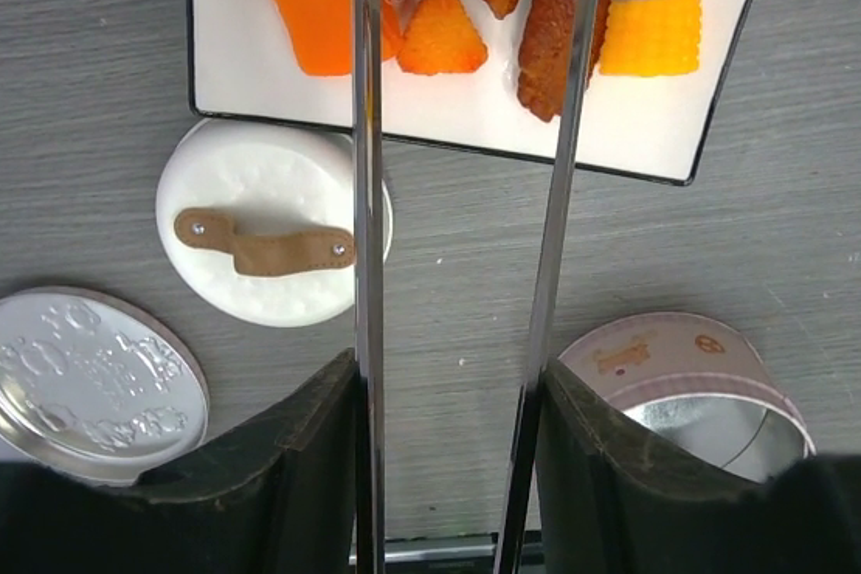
[request] From the TCP, which is closer: the brown strap or the food near <545, 45>?
[reply] The food
[request] Is the white plate near <646, 126> rightward of where the gripper currently is?
[reply] Yes
[request] What is the projected distance from the fingertips to the white plate near <646, 126> along the approach direction?
[reply] 0.133 m
